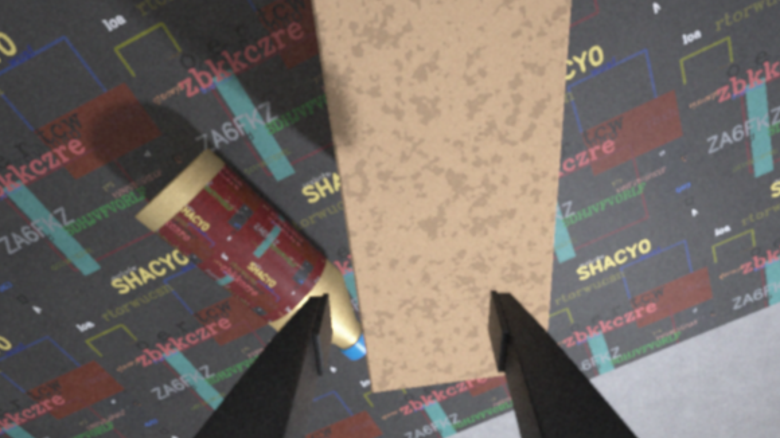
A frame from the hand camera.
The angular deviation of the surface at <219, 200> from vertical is 43 deg.
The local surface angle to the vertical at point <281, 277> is 63 deg.
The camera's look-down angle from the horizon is 65 deg.
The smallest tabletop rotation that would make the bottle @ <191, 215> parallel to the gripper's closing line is 52 deg.
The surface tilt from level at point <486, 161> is 0 deg.
